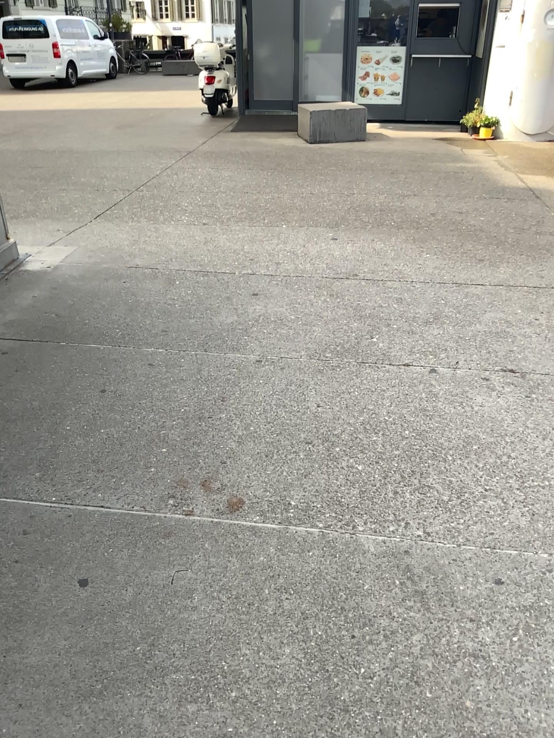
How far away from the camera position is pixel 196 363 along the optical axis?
9.79ft

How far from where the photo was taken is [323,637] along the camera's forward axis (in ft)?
5.28

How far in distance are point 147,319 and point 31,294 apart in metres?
0.90

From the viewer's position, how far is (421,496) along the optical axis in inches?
83.1

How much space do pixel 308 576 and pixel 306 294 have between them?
7.36ft

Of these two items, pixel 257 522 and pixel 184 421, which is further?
pixel 184 421

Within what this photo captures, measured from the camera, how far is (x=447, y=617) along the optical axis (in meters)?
1.66

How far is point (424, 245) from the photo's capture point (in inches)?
181

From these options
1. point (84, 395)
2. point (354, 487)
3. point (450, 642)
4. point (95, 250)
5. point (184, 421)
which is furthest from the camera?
point (95, 250)

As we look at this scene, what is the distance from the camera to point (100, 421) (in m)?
2.54

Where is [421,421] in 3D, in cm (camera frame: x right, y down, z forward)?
(60, 25, 252)

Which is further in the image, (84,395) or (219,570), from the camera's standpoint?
(84,395)

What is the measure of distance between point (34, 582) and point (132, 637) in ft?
1.23

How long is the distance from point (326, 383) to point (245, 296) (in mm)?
1142

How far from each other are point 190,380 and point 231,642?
4.66 ft

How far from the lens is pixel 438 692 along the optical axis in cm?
148

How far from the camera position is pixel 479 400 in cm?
265

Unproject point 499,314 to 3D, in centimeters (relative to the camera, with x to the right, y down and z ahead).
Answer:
(127, -27, 348)

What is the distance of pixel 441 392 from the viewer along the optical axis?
2.72 m

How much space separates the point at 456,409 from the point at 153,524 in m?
1.34

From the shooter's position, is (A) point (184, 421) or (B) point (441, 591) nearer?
(B) point (441, 591)

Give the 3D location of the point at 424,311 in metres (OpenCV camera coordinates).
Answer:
(0.85, -0.29, 3.53)

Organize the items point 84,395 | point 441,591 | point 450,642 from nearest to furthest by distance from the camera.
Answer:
point 450,642, point 441,591, point 84,395
